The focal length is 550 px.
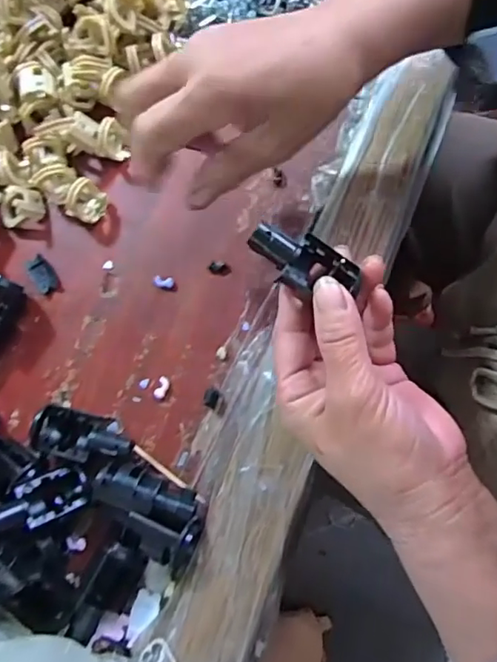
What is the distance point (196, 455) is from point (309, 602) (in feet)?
2.50

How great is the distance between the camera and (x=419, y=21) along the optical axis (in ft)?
0.78

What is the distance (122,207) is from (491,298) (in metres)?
0.23

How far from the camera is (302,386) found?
24.5 cm

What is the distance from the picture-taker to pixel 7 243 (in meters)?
0.35

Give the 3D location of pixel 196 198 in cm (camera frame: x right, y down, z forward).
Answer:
(-2.4, -6.5, 26.3)

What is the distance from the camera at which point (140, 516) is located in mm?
281

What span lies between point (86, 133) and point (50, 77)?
4.6 cm

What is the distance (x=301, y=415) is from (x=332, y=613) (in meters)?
0.85

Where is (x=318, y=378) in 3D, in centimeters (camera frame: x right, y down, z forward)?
(3.3, 2.0, 25.3)

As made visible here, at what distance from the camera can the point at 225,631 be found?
278 mm

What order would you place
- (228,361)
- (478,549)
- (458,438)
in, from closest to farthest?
1. (478,549)
2. (458,438)
3. (228,361)

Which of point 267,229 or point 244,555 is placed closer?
point 267,229

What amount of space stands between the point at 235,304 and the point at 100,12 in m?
0.21

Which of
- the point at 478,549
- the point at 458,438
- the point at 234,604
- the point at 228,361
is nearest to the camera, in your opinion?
the point at 478,549

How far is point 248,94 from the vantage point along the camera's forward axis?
22.8 cm

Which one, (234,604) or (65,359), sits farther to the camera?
(65,359)

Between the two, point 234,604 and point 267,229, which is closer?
point 267,229

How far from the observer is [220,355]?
31.9 centimetres

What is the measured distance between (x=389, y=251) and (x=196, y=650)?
23.0cm

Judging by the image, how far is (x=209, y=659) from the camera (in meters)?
0.28

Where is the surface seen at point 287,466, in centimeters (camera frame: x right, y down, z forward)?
(2.2, 6.9, 28.9)

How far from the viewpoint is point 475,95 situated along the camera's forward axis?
245mm
